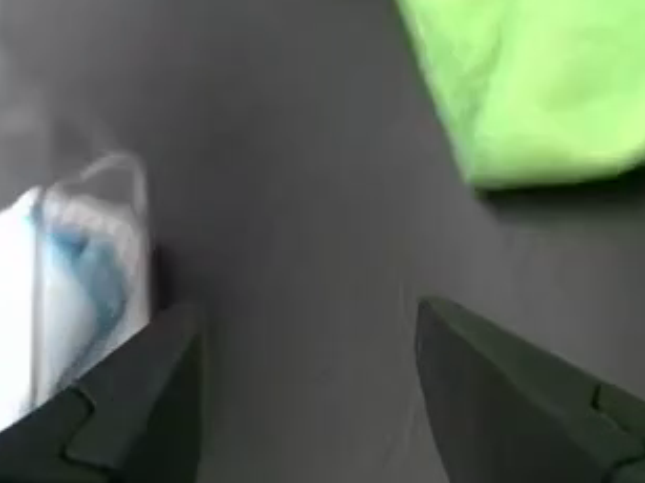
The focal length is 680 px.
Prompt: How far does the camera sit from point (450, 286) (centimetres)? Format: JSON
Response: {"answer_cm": 24.8}

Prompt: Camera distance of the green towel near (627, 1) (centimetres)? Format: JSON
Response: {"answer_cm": 24.1}

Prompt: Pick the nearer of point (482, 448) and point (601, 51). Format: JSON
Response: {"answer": "point (482, 448)"}

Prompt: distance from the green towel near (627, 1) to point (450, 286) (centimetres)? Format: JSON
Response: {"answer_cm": 11.5}

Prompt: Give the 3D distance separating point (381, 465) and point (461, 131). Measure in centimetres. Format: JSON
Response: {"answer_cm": 12.1}

